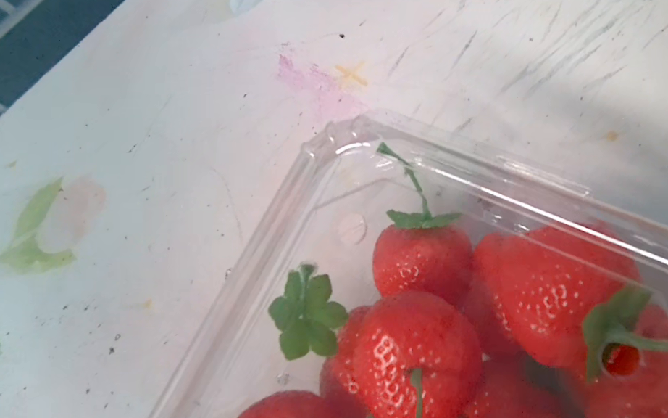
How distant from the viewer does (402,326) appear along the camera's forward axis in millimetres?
139

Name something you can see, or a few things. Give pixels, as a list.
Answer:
- strawberry fruit box (510,367)

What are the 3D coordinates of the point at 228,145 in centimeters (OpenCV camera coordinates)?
(-5.3, -3.1, 29.1)

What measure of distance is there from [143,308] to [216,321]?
45mm

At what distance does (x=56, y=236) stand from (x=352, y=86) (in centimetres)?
18.8

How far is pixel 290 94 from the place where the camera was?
28.5 cm

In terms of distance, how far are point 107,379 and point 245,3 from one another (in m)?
0.213

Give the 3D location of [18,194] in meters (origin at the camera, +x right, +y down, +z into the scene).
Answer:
(-0.183, -0.006, 0.351)

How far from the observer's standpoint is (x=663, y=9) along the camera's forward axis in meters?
0.202

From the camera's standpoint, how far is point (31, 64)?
0.434 metres

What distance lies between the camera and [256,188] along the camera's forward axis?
270 mm

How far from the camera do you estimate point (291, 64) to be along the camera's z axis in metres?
0.294

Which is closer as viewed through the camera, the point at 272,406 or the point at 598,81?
the point at 272,406

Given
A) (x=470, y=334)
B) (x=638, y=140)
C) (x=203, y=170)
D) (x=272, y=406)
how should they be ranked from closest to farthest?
1. (x=470, y=334)
2. (x=272, y=406)
3. (x=638, y=140)
4. (x=203, y=170)

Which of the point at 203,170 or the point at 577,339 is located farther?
the point at 203,170

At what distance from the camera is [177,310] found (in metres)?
0.263

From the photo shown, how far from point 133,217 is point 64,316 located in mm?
58

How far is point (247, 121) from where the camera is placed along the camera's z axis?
0.292 m
